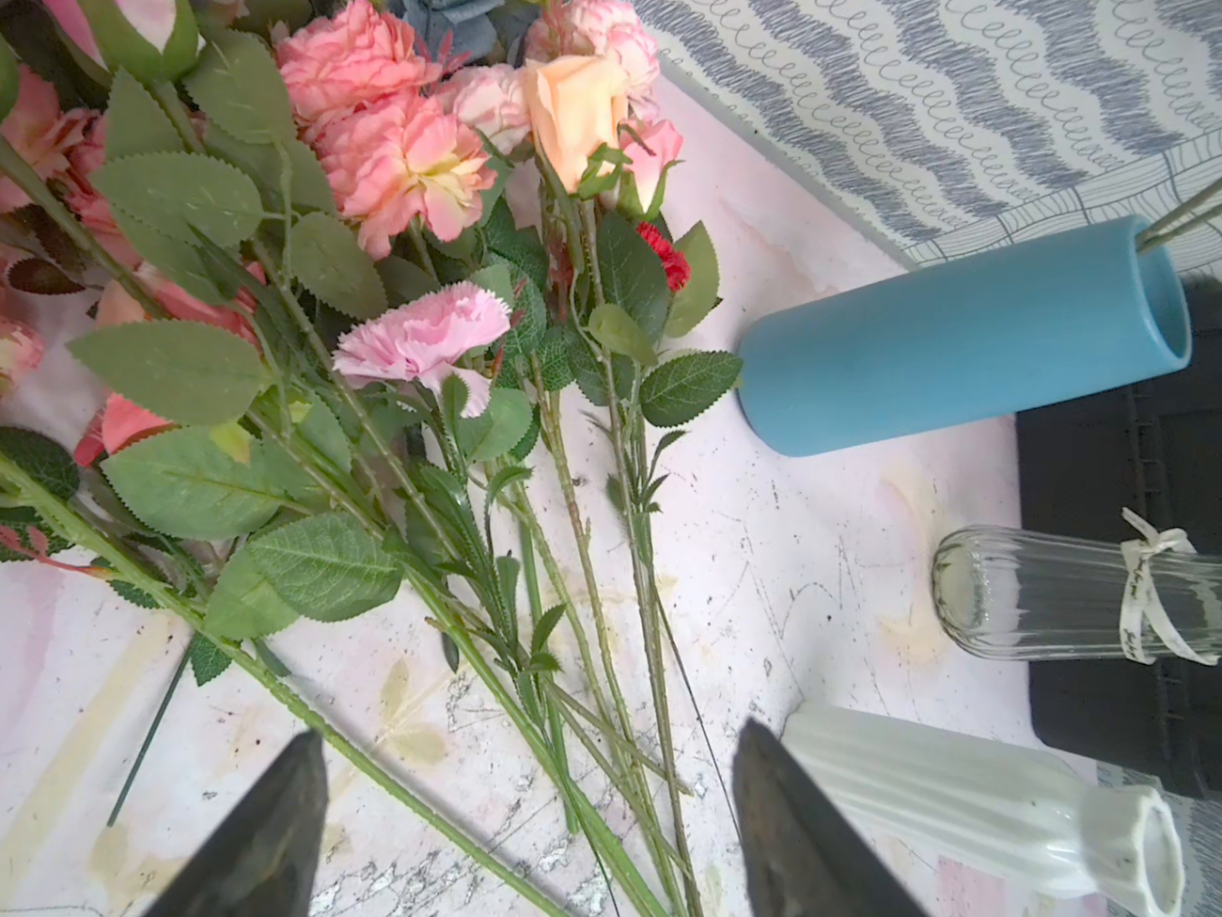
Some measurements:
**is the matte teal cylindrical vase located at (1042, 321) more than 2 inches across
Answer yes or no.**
yes

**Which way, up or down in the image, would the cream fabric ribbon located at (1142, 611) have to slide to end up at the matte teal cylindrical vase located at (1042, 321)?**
up

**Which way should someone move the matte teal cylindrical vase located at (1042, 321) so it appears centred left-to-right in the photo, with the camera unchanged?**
left

